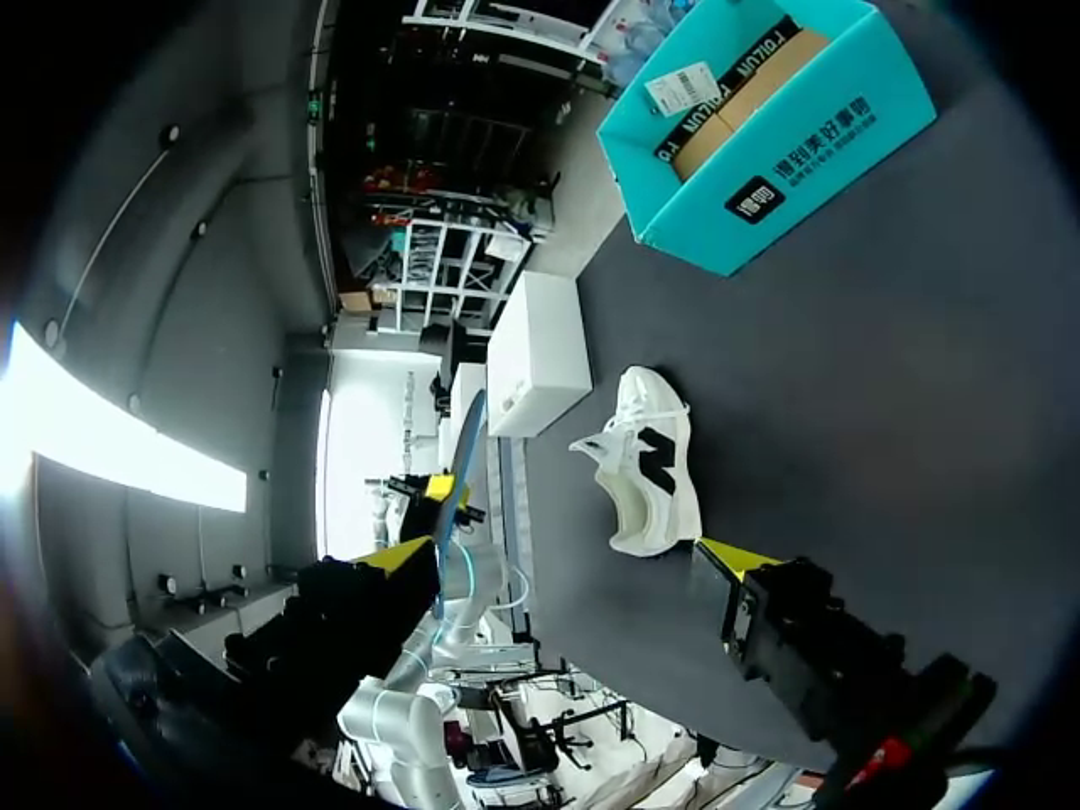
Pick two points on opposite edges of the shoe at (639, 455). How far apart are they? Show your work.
True size ≈ 22.1 cm
Opposite edges: (617, 400), (676, 542)
Size in the image = √((676 − 617)² + (542 − 400)²) = 154 px
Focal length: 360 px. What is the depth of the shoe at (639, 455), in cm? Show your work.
Distance from the camera = focal length × true size ÷ size in the image = 360 × 22.1 ÷ 154 = 51.7 cm
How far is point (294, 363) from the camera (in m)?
4.190
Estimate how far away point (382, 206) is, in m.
2.561
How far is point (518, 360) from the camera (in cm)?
84.7
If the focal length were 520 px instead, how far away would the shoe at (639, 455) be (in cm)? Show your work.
Distance from the camera = focal length × true size ÷ size in the image = 520 × 22.1 ÷ 154 = 74.6 cm
